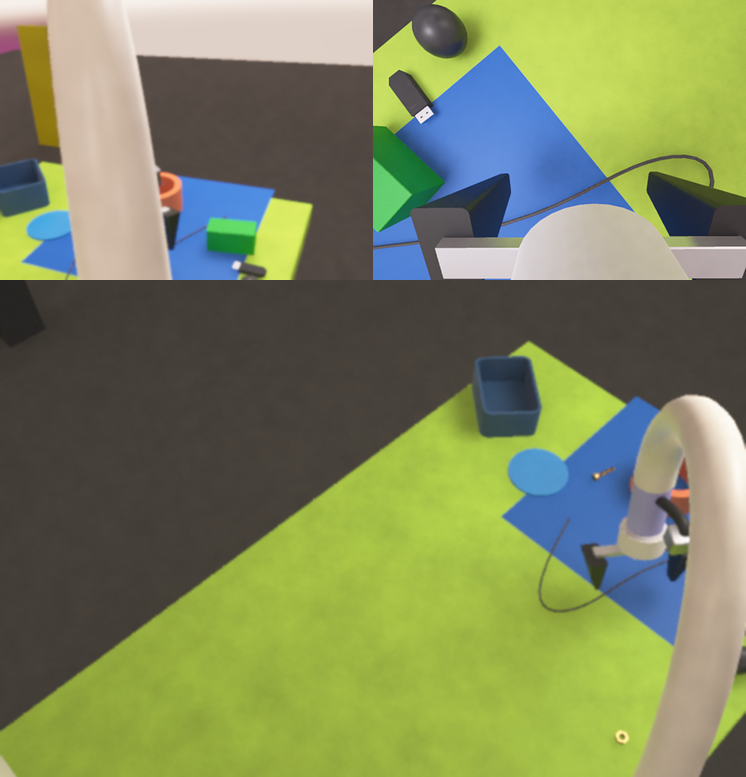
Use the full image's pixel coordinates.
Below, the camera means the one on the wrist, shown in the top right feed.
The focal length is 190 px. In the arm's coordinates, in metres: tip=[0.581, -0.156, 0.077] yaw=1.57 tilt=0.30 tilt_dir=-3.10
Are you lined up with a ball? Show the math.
Ball: pixel (439, 31)
Going straight down, the gripper lands at: (575, 172)
Gap right in the image ≈ -0.097 m
Gap up in the image ≈ 0.109 m
Image right, in the arm's axes = (cos(yaw), sin(yaw)) = (cos(1.57), sin(1.57)) = (0.001, 1.000)
Image up, in the arm's axes = (-sin(yaw), cos(yaw)) = (-1.000, 0.001)
Move = gap right · image right + gap up · image up = -0.097 · (0.001, 1.000) + 0.109 · (-1.000, 0.001) = (-0.109, -0.097) m
Goal = tip + move = (0.581, -0.156) + (-0.109, -0.097) = (0.472, -0.253) m
Length of the move = √((-0.109)² + (-0.097)²) = 0.146 m
Lined up (within 0.02 m)? 0.146 ≥ 0.02, so no
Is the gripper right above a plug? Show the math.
Plug: pixel (411, 96)
Going straight down, the gripper lands at: (575, 172)
Gap right in the image ≈ -0.139 m
Gap up in the image ≈ 0.069 m
Image right, in the arm's axes = (cos(yaw), sin(yaw)) = (cos(1.57), sin(1.57)) = (0.001, 1.000)
Image up, in the arm's axes = (-sin(yaw), cos(yaw)) = (-1.000, 0.001)
Move = gap right · image right + gap up · image up = -0.139 · (0.001, 1.000) + 0.069 · (-1.000, 0.001) = (-0.069, -0.139) m
Goal = tip + move = (0.581, -0.156) + (-0.069, -0.139) = (0.512, -0.295) m
Length of the move = √((-0.069)² + (-0.139)²) = 0.155 m
Lined up (within 0.02 m)? 0.155 ≥ 0.02, so no
